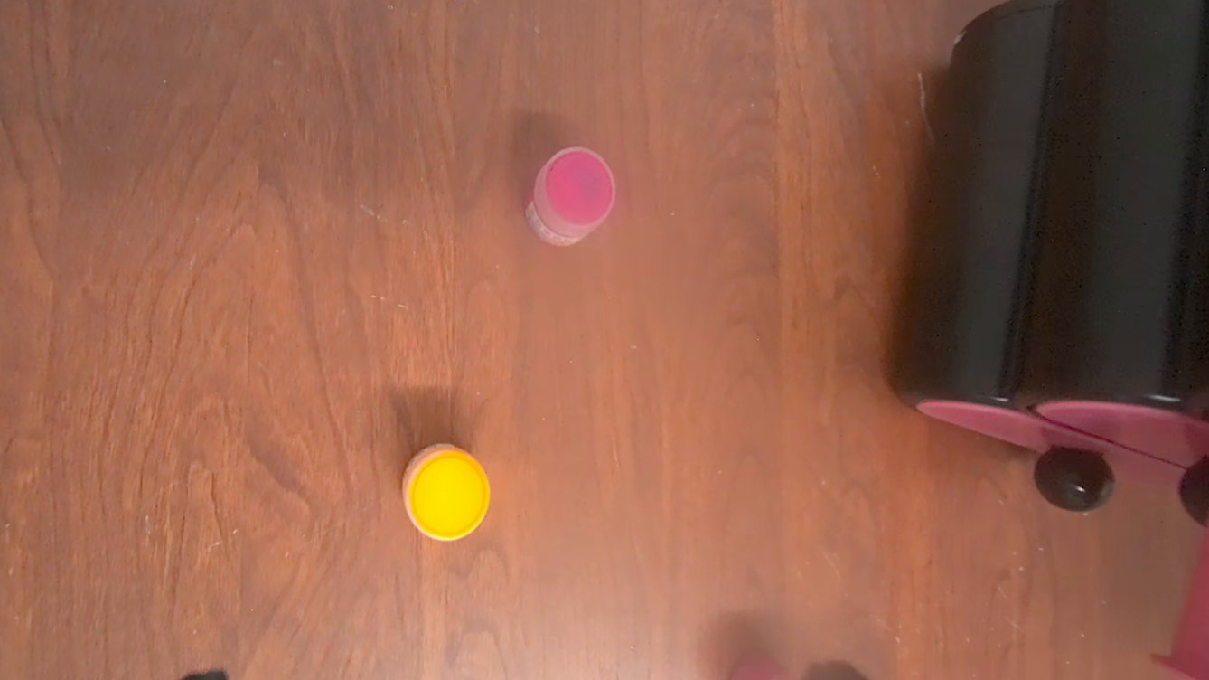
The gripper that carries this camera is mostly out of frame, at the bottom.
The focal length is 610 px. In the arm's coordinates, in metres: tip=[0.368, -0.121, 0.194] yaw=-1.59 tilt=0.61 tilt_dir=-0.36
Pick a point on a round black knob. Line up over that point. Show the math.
Round black knob: at (1073, 475)
Spot straight below the gripper: (441, 513)
Gap right in the image ~ 0.302 m
Gap up in the image ~ 0.005 m
Image right, in the arm's axes = (cos(yaw), sin(yaw)) = (cos(-1.59), sin(-1.59)) = (-0.019, -1.000)
Image up, in the arm's axes = (-sin(yaw), cos(yaw)) = (1.000, -0.019)
Move = gap right * image right + gap up * image up = 0.302 * (-0.019, -1.000) + 0.005 * (1.000, -0.019) = (-0.001, -0.302) m
New position = tip + move = (0.368, -0.121) + (-0.001, -0.302) = (0.367, -0.423) m
Length of the move = sqrt((-0.001)**2 + (-0.302)**2) = 0.302 m
Lined up to begin with (within 0.02 m)? 0.302 >= 0.02, so no
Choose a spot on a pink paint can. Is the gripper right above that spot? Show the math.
Pink paint can: at (567, 207)
Spot straight below the gripper: (441, 513)
Gap right in the image ~ 0.051 m
Gap up in the image ~ 0.115 m
Image right, in the arm's axes = (cos(yaw), sin(yaw)) = (cos(-1.59), sin(-1.59)) = (-0.019, -1.000)
Image up, in the arm's axes = (-sin(yaw), cos(yaw)) = (1.000, -0.019)
Move = gap right * image right + gap up * image up = 0.051 * (-0.019, -1.000) + 0.115 * (1.000, -0.019) = (0.114, -0.053) m
New position = tip + move = (0.368, -0.121) + (0.114, -0.053) = (0.482, -0.174) m
Length of the move = sqrt(0.114**2 + (-0.053)**2) = 0.126 m
Lined up (within 0.02 m)? 0.126 >= 0.02, so no
